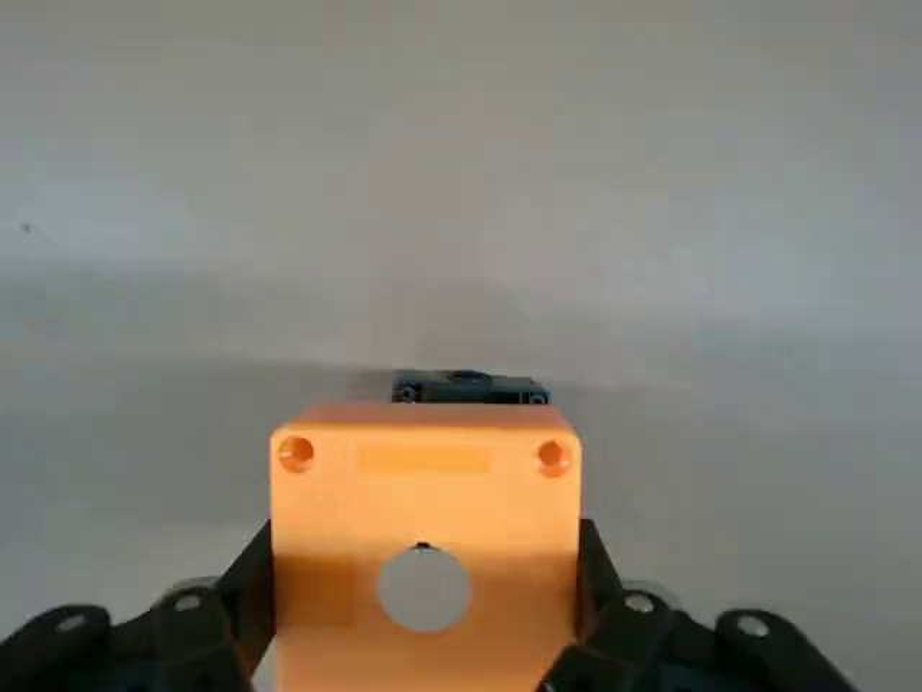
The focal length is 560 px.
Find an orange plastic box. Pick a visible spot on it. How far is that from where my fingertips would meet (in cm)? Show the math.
Where the fingertips would meet: at (433, 535), depth ~ 15.6 cm
Orange plastic box: at (476, 482), depth ~ 12.4 cm
Forward = object depth - fingertip depth = 12.4 - 15.6 = -3.2 cm
Right of the fingertips ~ 1.1 cm
Down from the fingertips ~ -2.2 cm
Total distance = sqrt(forward**2 + right**2 + down**2) = sqrt((-3.2)**2 + 1.1**2 + (-2.2)**2) = 4.0 cm
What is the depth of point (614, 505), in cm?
28.4
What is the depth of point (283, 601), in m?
0.126
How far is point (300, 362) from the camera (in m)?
0.265
